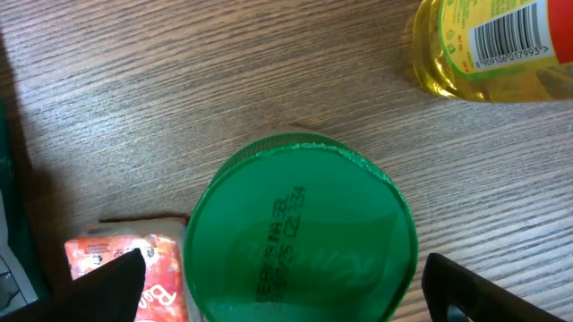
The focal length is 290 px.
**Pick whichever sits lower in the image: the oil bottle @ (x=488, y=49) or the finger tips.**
The finger tips.

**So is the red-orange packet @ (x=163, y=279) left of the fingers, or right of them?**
left

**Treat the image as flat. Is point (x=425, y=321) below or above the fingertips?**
Below.

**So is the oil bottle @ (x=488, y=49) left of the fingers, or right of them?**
right

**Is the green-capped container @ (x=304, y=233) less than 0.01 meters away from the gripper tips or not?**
No.

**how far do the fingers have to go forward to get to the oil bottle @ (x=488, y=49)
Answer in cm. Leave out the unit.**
3.9

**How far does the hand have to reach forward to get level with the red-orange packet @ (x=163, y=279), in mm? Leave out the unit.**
31

